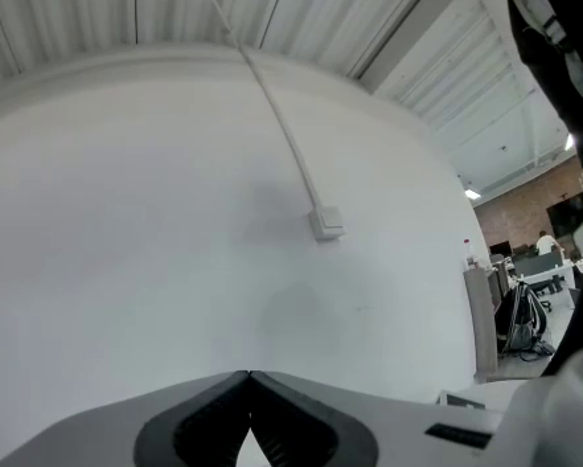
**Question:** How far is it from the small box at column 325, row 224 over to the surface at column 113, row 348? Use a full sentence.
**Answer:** A straight line from the small box at column 325, row 224 to the surface at column 113, row 348 would be 59.0 cm long.

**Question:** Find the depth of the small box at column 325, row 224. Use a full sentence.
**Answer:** The small box at column 325, row 224 is at a depth of 56.3 cm.

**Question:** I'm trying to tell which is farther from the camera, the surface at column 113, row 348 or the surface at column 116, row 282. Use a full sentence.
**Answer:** Seen from the camera, of the surface at column 113, row 348 and the surface at column 116, row 282 the further one is the surface at column 116, row 282.

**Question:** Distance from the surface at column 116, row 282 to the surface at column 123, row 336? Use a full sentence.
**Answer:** Measured point to point, the surface at column 123, row 336 and the surface at column 116, row 282 are 11.5 cm apart.

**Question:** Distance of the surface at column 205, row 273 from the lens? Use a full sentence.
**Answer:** The photo places the surface at column 205, row 273 at a depth of 39.9 cm.

